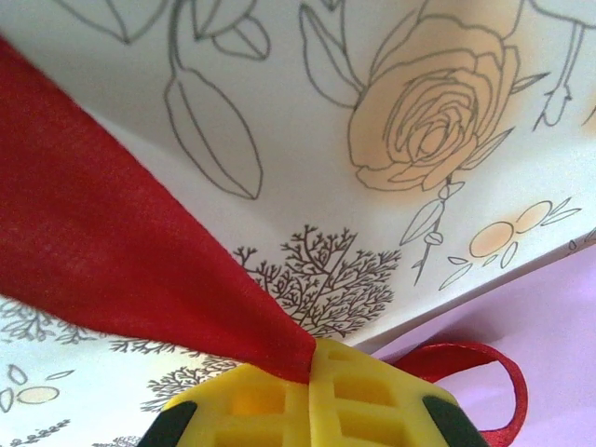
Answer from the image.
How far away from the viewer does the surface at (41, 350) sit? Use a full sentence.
The distance from the camera to the surface at (41, 350) is 0.063 m.
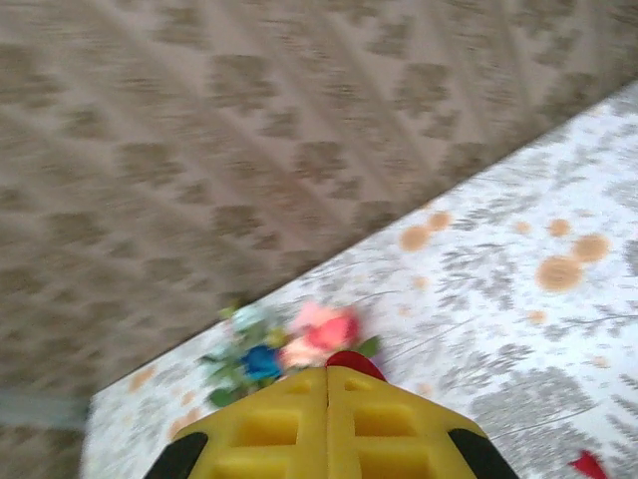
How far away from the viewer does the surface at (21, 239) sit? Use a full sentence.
The distance from the camera to the surface at (21, 239) is 0.472 m.
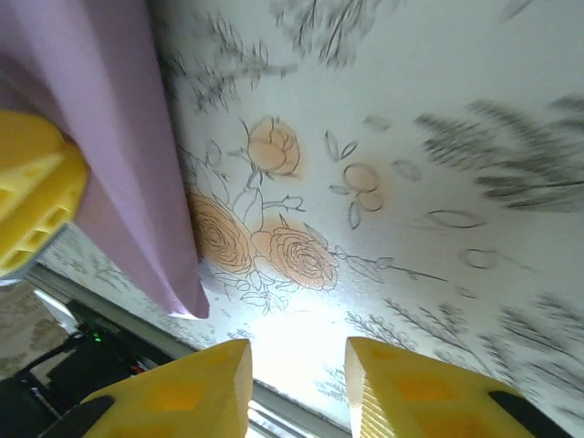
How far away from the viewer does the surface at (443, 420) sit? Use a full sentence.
The distance from the camera to the surface at (443, 420) is 0.059 m.
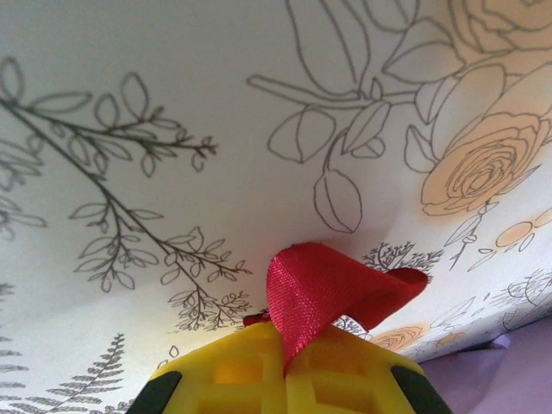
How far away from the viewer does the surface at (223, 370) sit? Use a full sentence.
The distance from the camera to the surface at (223, 370) is 0.072 m.
